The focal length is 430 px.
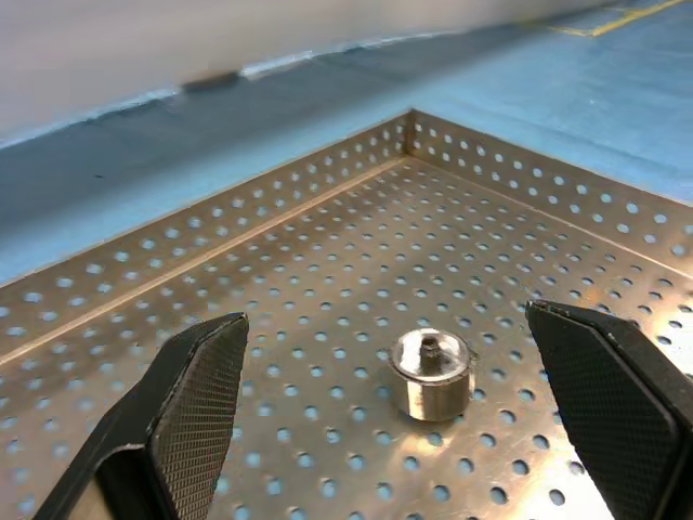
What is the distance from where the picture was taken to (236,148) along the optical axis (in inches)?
16.00

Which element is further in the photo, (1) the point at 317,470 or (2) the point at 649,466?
(1) the point at 317,470

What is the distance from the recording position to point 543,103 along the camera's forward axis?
0.472m

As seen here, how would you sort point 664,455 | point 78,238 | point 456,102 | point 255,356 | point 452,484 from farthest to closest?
point 456,102, point 78,238, point 255,356, point 452,484, point 664,455

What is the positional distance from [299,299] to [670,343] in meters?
0.210

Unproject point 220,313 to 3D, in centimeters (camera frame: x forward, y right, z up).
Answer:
(26.0, -7.6, -3.1)

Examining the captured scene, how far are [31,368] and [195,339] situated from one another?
0.211 m

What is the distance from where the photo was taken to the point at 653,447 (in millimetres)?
63

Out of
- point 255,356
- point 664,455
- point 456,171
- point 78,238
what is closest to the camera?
point 664,455

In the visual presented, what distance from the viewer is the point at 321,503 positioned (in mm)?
177

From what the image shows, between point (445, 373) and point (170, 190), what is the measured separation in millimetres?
276

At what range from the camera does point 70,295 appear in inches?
9.46

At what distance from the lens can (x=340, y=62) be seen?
1.947 ft

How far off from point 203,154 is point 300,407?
11.03 inches

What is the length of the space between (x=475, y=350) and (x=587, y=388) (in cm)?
15.7

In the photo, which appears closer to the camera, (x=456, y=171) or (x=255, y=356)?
(x=255, y=356)

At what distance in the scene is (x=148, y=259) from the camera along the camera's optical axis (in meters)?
0.263

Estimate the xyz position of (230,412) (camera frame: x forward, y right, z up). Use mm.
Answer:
(90, -25, -32)

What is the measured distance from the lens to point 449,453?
0.625ft

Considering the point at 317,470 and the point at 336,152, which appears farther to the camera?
the point at 336,152

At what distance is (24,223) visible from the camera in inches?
12.85

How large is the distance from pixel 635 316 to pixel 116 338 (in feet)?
0.983

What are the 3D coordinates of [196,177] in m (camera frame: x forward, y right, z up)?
(0.372, -0.130, 0.075)
